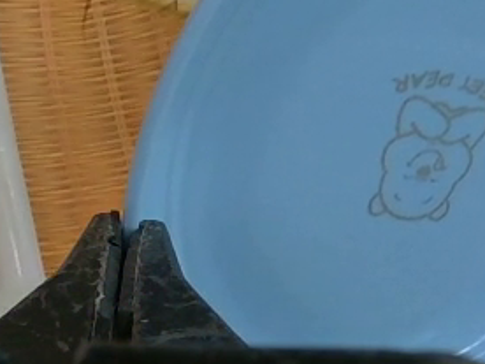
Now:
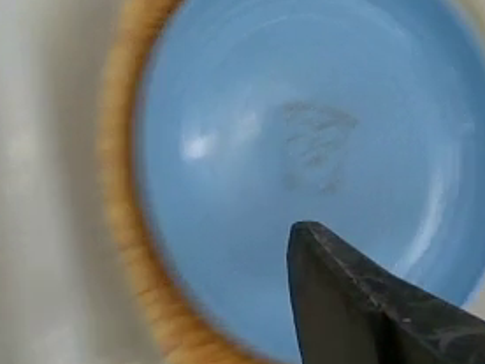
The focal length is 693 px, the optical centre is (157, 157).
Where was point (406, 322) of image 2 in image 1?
on the gripper
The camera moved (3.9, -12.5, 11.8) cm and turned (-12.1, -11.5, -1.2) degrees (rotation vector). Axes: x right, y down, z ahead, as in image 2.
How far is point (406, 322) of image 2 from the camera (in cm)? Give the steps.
Match in image 1: it moves with the camera, so can't triangulate
Depth by eye ≈ 8.8 cm
